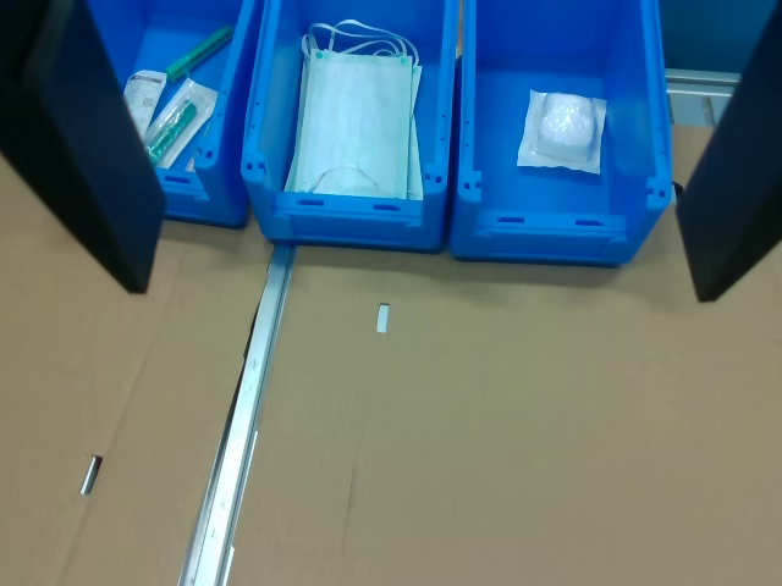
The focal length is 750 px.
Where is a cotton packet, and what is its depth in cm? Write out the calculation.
Position in the image: (566, 122)
Endpoints: (526, 127), (601, 136)
Span in the image = √((601 − 526)² + (136 − 127)²) = 76 px
Actual span ≈ 6.6 cm
Distance from the camera = focal length × actual span ÷ span in the image = 750 × 6.6 ÷ 76 = 65.1 cm
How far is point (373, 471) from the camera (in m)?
0.53
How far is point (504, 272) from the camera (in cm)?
62.6
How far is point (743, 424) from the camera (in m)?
0.55
